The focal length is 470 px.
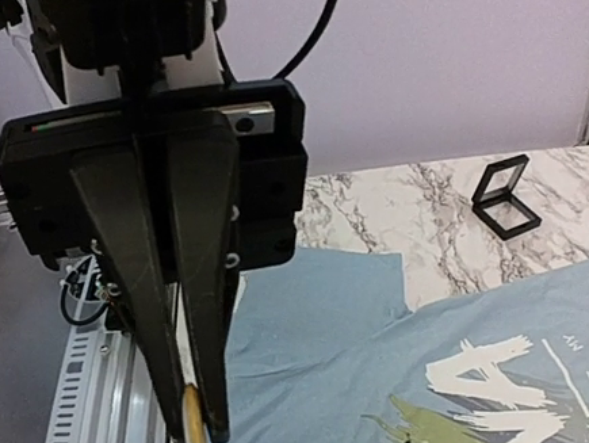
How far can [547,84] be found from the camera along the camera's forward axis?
705 millimetres

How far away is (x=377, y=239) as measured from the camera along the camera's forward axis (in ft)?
1.855

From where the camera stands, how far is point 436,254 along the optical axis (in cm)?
53.5

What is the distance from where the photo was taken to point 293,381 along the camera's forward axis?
1.352ft

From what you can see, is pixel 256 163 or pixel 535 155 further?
pixel 535 155

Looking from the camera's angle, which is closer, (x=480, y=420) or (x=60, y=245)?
(x=60, y=245)

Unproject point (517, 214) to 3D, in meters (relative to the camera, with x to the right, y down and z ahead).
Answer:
(0.299, -0.012, 0.577)

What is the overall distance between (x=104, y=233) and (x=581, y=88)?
0.865m

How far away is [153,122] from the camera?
0.424 ft

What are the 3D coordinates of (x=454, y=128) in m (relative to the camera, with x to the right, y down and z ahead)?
(0.266, -0.156, 0.737)

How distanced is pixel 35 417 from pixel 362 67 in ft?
2.029

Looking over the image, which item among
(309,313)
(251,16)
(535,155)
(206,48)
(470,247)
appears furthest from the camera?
(535,155)

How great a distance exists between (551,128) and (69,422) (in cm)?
86.5

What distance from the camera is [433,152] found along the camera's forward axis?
76.2cm

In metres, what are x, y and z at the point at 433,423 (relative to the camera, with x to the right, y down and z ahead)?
(0.124, 0.172, 0.367)

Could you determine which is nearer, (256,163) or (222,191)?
(222,191)

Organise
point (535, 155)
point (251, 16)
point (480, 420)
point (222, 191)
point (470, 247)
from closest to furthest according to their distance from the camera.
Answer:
point (222, 191), point (480, 420), point (470, 247), point (251, 16), point (535, 155)

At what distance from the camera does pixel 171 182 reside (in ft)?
0.385

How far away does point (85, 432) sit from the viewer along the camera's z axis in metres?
0.381

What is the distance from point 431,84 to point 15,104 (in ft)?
2.095

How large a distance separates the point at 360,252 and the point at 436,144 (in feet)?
1.009

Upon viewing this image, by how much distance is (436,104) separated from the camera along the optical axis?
708mm

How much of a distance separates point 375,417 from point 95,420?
264mm
